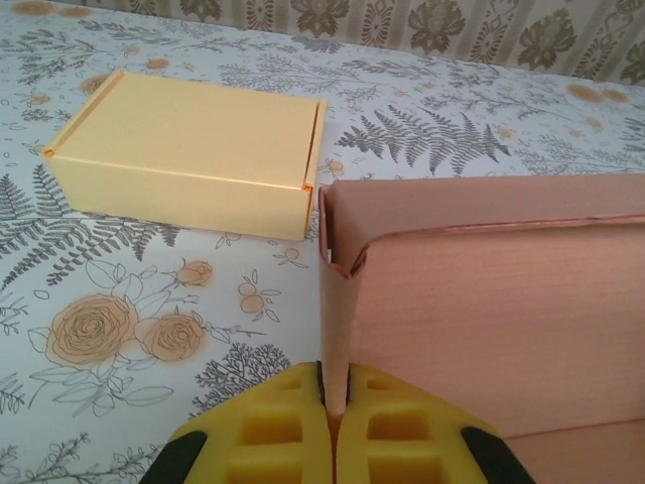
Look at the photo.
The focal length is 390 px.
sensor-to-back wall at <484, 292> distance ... 0.106 m
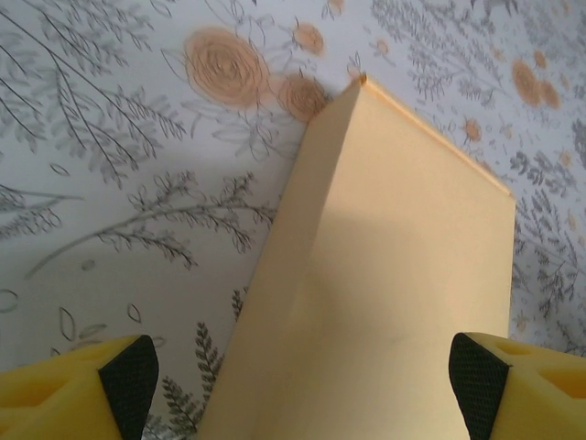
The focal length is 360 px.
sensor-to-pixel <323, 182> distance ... 0.130 m
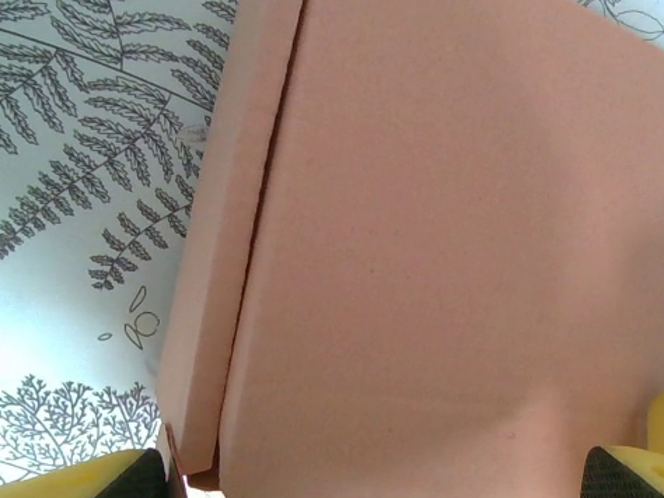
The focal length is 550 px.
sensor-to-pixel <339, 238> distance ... 0.092 m
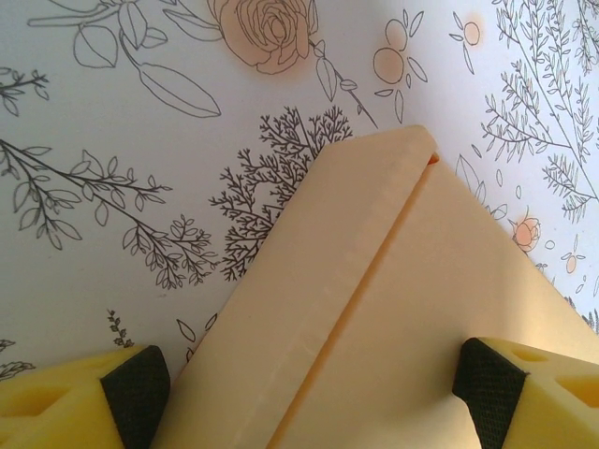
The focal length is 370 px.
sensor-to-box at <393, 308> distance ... 0.079 m
